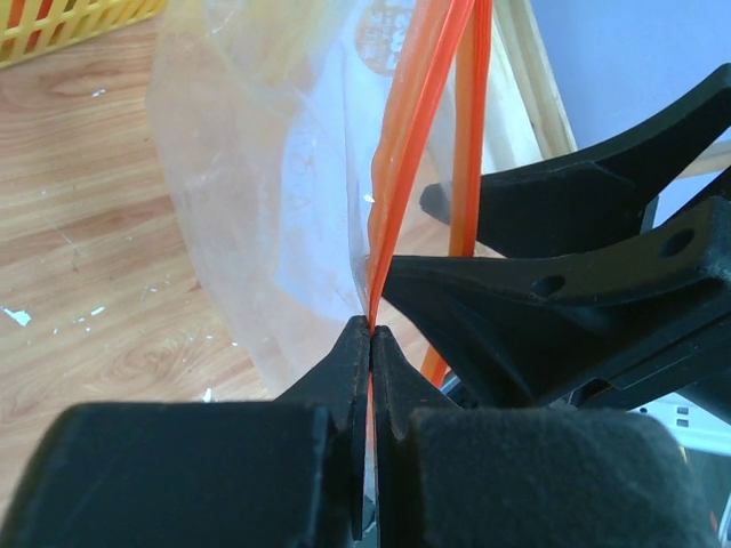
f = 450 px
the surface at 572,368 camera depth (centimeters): 12.9
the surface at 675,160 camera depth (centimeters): 14.6
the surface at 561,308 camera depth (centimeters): 11.9
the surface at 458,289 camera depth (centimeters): 14.3
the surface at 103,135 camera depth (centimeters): 30.9
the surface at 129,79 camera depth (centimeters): 32.2
